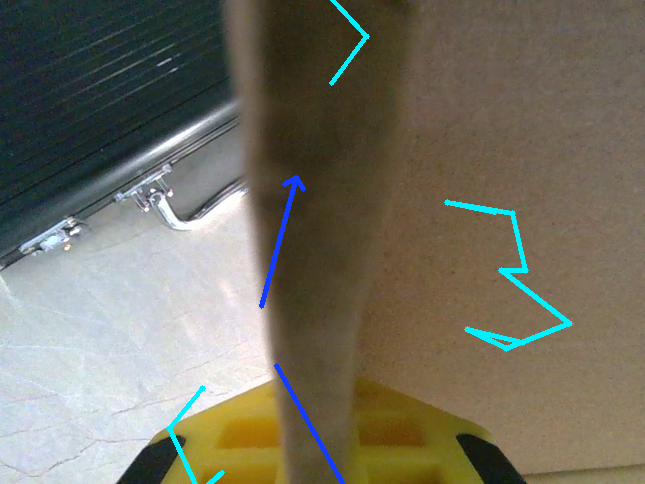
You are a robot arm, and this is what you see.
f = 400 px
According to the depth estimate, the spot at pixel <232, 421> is 2.7 inches from the camera.
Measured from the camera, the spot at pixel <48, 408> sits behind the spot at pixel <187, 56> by 1.4 inches.
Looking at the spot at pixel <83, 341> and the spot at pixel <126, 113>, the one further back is the spot at pixel <83, 341>.
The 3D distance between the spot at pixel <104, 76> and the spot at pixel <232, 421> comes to 6.6 inches.
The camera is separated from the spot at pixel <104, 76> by 6.8 inches.
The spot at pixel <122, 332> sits 9.2 inches from the camera.
